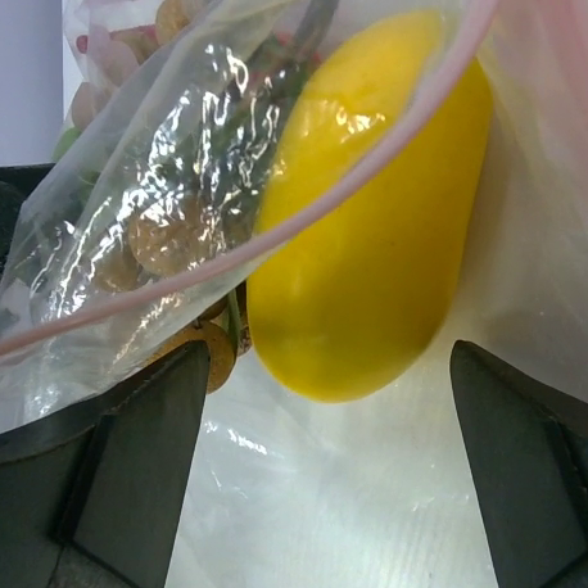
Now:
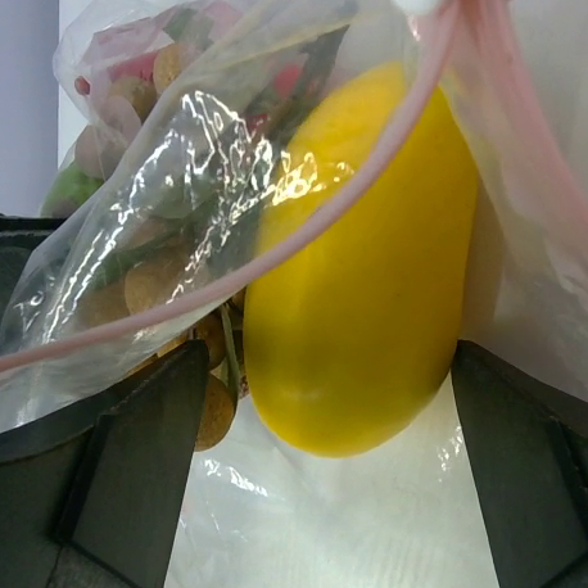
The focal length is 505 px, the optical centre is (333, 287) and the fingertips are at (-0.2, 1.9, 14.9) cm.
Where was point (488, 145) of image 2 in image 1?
[526, 90]
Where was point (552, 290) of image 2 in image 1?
[574, 241]
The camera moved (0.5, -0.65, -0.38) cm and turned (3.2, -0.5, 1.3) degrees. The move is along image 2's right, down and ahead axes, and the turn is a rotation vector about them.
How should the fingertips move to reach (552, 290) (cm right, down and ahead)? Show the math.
In image 1: (574, 241)
Lens distortion: small
Without the rotation = (574, 241) rotated by (-3.2, 0.5, -1.3) degrees = (578, 264)
Disparity in x = 578 - 552 = 26 px
Pixels from centre = 578 - 333 = 245 px
Depth = (focal length * move right - pixels from centre * move ahead) / disparity = (505 * 0.5 - 245 * (-0.38)) / 26 = (252.5 - (-93.1)) / 26 = 345.6 / 26 = 13.3 cm
Right of the camera = (x - centre x) * depth / focal length = (552 - 333) * 13.3 / 505 = 5.8 cm
Down from the camera = (y - centre y) * depth / focal length = (290 - 287) * 13.3 / 505 = 0.1 cm
From the fingertips = (right, down, depth) - fingertips = (5.8, 0.1, 13.3) - (-0.2, 1.9, 14.9) = (6.0, -1.8, -1.6) cm
Between the fingers? no
